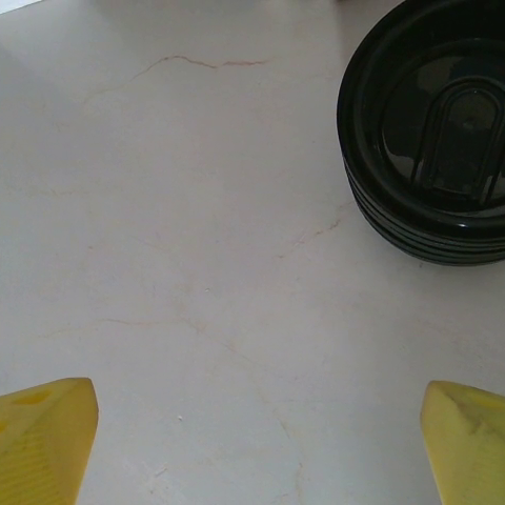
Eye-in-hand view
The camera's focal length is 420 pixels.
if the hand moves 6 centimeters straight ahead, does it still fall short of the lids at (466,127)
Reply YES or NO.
YES
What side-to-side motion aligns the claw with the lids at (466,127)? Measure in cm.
7.4 centimeters right
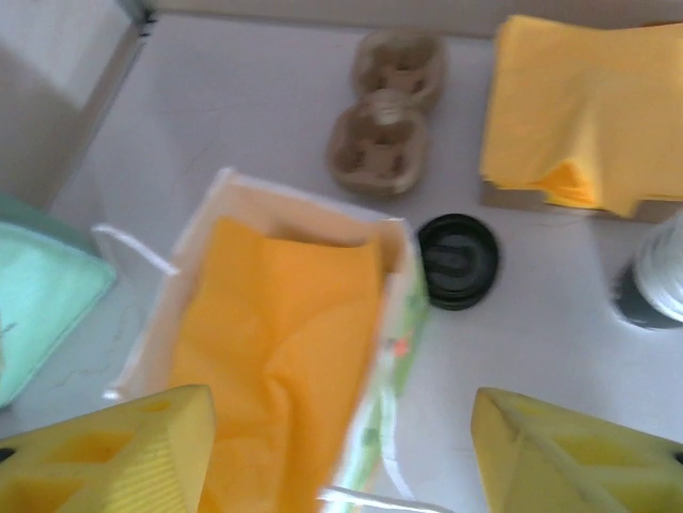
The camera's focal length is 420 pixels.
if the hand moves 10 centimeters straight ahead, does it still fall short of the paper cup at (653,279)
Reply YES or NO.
YES
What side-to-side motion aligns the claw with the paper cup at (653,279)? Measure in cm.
23.5 centimeters right
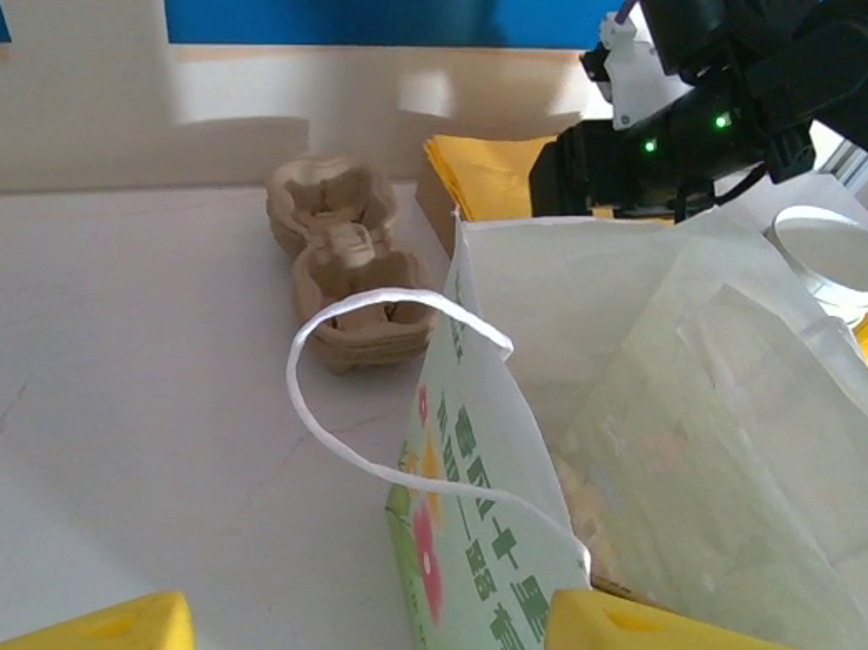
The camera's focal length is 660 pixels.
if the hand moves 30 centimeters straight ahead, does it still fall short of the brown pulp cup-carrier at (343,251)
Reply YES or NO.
YES
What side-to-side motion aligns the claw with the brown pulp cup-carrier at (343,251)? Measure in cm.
1.6 centimeters left
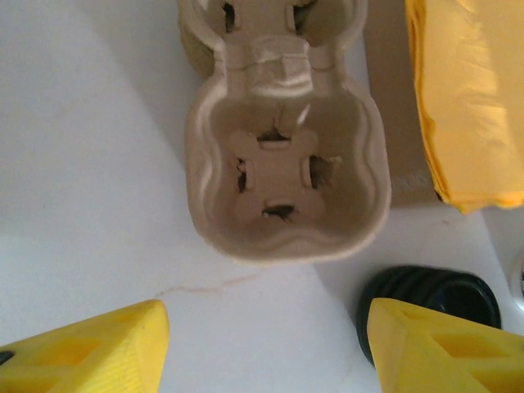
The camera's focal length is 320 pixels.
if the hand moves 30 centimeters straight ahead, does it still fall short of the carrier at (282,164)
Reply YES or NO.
NO
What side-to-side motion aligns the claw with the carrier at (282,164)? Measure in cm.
1.0 centimeters right
